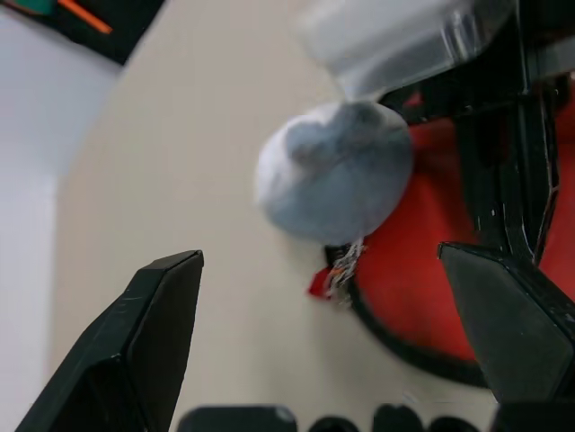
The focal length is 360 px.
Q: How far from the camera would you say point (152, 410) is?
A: 66mm
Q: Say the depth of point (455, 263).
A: 99mm
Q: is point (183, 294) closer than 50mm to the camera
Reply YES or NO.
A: NO
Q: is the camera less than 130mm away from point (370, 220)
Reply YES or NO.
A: NO
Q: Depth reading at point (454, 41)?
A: 90mm
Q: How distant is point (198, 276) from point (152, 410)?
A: 41mm
